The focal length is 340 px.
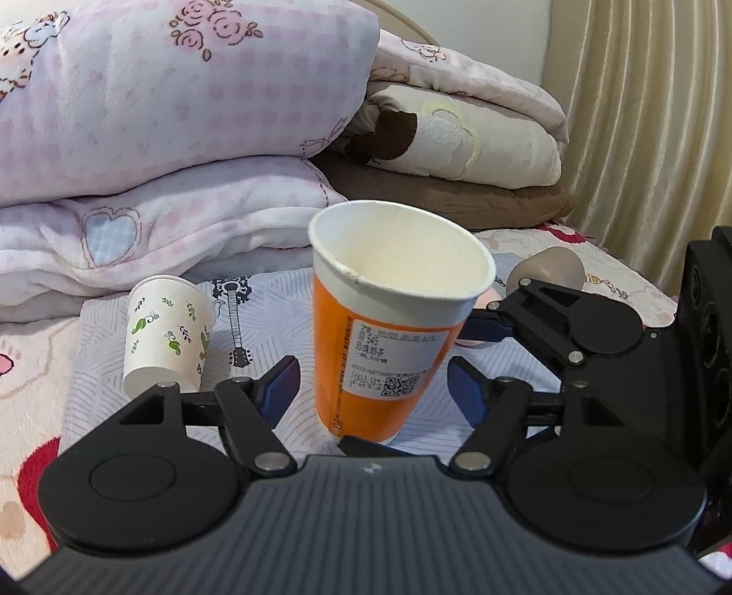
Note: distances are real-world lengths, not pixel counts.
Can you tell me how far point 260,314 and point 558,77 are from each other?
1407 mm

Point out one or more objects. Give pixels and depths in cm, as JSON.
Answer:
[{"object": "orange cup", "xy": [389, 339], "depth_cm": 13.2}]

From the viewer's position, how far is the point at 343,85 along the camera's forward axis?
0.313 m

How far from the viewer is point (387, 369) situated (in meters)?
0.142

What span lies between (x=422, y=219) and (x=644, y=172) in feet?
3.702

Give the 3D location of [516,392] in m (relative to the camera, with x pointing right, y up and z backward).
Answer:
(0.044, -0.033, -0.092)

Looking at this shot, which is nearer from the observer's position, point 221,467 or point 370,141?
point 221,467

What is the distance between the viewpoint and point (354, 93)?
333mm

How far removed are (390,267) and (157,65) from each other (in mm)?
255

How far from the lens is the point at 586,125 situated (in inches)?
39.01

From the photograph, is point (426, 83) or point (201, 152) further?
point (426, 83)

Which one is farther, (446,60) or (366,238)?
(446,60)

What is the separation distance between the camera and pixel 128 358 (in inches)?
6.76

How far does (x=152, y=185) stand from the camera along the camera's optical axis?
0.277m

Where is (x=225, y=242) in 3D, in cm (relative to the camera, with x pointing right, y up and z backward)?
(-13.9, 4.0, -30.7)

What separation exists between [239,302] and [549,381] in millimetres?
300

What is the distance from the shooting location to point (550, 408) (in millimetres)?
86

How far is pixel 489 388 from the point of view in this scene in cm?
10.9
